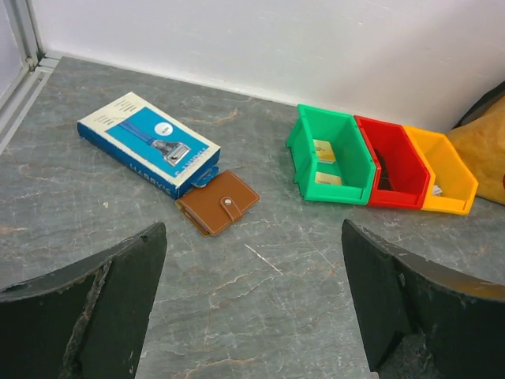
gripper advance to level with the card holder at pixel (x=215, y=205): 19.9 centimetres
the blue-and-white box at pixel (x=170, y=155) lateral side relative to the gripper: left
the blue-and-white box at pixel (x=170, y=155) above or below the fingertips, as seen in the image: above
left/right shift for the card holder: left: 6.0 centimetres
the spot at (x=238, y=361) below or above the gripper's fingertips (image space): below
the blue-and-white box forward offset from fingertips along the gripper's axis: 26.5 centimetres
